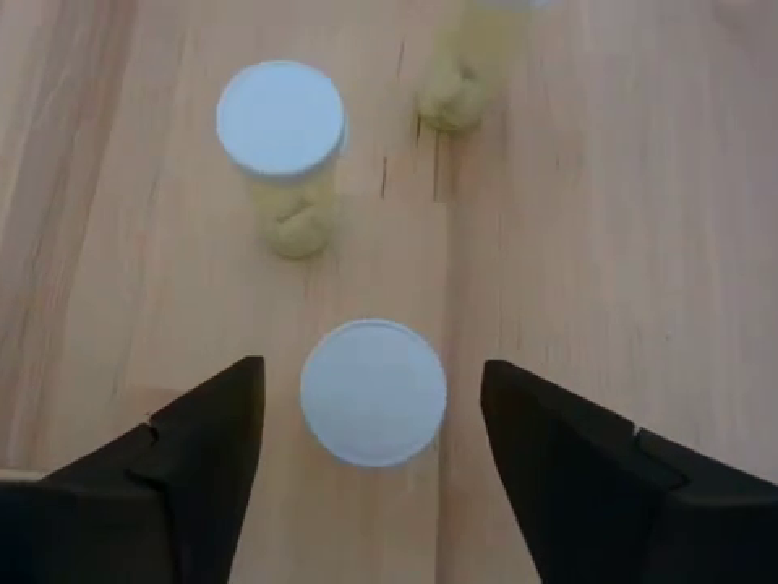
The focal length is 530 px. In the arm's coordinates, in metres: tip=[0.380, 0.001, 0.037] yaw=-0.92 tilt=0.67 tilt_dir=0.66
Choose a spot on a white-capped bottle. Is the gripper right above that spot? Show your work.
White-capped bottle: at (373, 391)
Spot straight below the gripper: (382, 388)
Gap right in the image ≈ -0.003 m
Gap up in the image ≈ -0.003 m
Image right, in the arm's axes = (cos(yaw), sin(yaw)) = (cos(-0.92), sin(-0.92)) = (0.606, -0.796)
Image up, in the arm's axes = (-sin(yaw), cos(yaw)) = (0.796, 0.606)
Move = gap right × image right + gap up × image up = -0.003 × (0.606, -0.796) + (-0.003) × (0.796, 0.606) = (-0.004, 0.001) m
Goal = tip + move = (0.380, 0.001) + (-0.004, 0.001) = (0.376, 0.002) m
Distance to move = √((-0.004)² + 0.001²) = 0.004 m
Lined up (within 0.02 m)? 0.004 < 0.02, so yes
